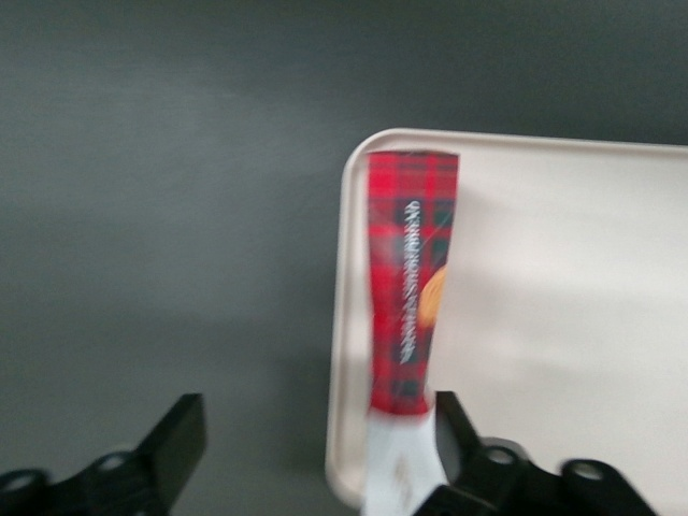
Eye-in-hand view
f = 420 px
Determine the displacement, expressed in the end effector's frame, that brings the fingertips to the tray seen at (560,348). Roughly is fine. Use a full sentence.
The hand-frame displacement from the fingertips to the tray seen at (560,348) is 17 cm to the right, 3 cm down and 13 cm forward.

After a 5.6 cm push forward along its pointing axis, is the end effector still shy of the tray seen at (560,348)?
Yes

